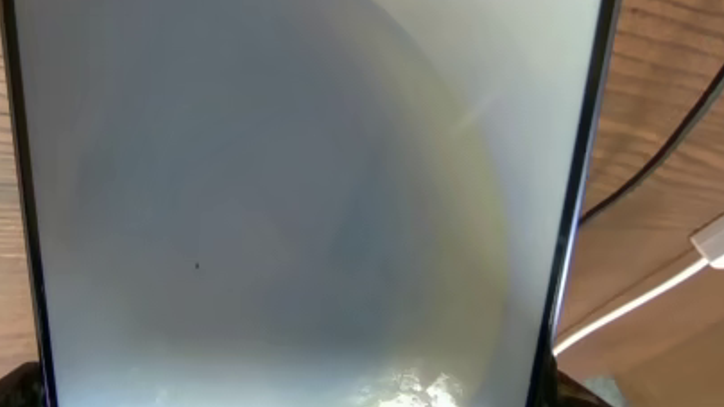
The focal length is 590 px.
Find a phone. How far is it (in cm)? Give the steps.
Location: (300, 189)
Opposite edges: (25, 188), (583, 188)
Apparent span = 583 - 25 = 558 px
True span ≈ 7.3 cm
Depth = focal length * true span / apparent span = 590 * 7.3 / 558 = 7.7 cm
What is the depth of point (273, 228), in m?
0.08
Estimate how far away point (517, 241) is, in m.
0.08
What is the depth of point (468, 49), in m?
0.07
